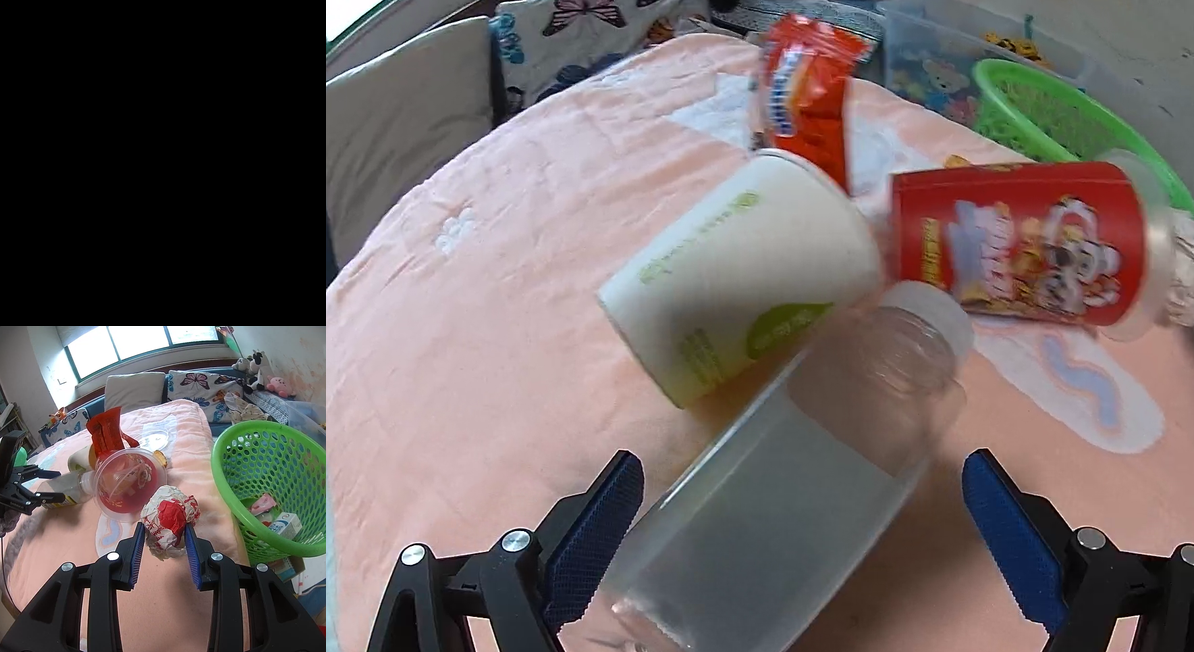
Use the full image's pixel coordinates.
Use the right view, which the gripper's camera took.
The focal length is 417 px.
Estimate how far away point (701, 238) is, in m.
0.126
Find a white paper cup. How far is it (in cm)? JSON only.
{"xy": [748, 278], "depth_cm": 12.5}
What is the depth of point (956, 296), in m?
0.152
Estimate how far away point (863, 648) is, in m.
0.111
